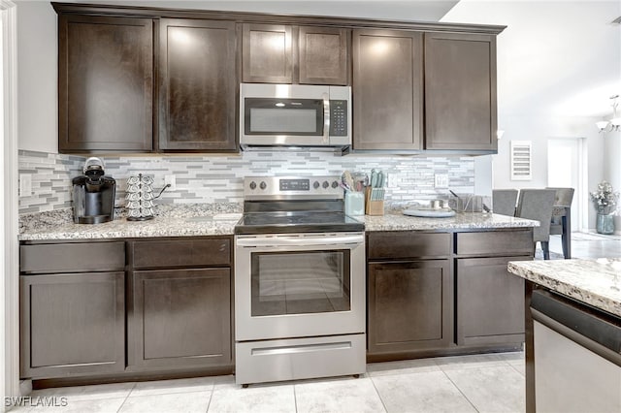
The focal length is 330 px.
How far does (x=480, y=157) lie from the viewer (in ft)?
8.91

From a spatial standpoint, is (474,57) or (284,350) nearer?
(284,350)

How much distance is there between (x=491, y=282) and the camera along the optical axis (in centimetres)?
206

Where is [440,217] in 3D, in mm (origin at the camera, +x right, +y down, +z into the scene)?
(882, 76, 2266)

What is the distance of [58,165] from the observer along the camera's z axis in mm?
2053

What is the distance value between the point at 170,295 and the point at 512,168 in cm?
710

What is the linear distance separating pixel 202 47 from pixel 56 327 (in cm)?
178

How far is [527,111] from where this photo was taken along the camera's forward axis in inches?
263

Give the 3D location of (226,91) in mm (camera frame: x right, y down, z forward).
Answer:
(-531, -727, 2104)

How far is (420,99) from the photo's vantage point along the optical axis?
2285 mm

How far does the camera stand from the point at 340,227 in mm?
1893

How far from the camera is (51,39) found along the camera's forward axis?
77.2 inches

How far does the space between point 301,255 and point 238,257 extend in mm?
350

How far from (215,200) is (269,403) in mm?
1359

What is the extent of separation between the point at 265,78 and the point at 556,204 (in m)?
5.59

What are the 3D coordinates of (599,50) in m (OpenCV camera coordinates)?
(3.84, -2.07, 4.43)

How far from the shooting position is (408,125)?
89.7 inches

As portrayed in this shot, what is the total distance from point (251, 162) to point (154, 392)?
1538mm

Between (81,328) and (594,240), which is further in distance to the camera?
(594,240)

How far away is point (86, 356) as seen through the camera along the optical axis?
176 centimetres

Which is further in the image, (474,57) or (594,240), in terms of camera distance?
(594,240)

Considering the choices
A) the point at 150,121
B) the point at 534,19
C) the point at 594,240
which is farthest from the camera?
the point at 594,240

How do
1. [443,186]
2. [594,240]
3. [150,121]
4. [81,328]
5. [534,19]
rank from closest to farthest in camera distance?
[81,328], [150,121], [443,186], [534,19], [594,240]
